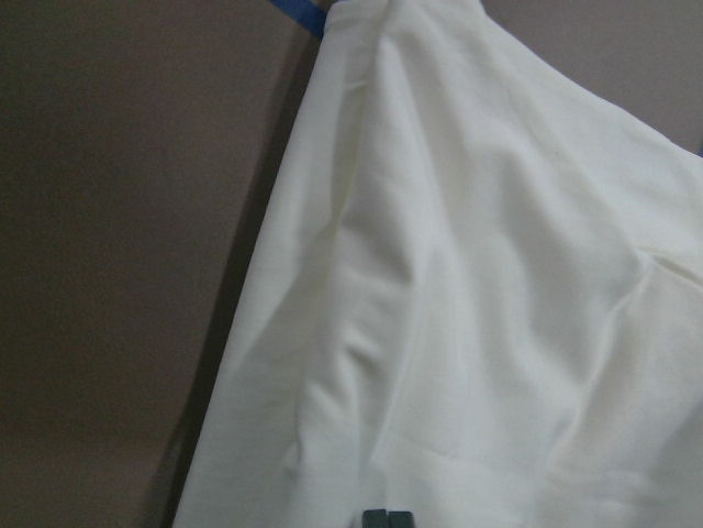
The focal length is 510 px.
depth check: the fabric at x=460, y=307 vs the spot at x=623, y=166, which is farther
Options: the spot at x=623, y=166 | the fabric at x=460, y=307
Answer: the spot at x=623, y=166
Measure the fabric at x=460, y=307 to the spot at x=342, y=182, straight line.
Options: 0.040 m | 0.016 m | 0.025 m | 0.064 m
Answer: 0.064 m
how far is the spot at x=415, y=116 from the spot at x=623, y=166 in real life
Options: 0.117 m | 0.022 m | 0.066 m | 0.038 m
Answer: 0.117 m
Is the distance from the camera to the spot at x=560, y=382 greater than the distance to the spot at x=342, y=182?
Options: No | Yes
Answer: Yes
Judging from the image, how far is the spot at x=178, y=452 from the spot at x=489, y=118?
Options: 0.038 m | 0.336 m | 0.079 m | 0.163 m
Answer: 0.163 m
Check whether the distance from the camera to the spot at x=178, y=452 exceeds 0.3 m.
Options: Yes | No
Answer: No
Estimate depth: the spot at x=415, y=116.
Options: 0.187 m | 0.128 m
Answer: 0.187 m
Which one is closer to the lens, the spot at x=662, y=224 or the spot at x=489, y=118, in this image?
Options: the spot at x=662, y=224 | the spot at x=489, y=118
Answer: the spot at x=489, y=118
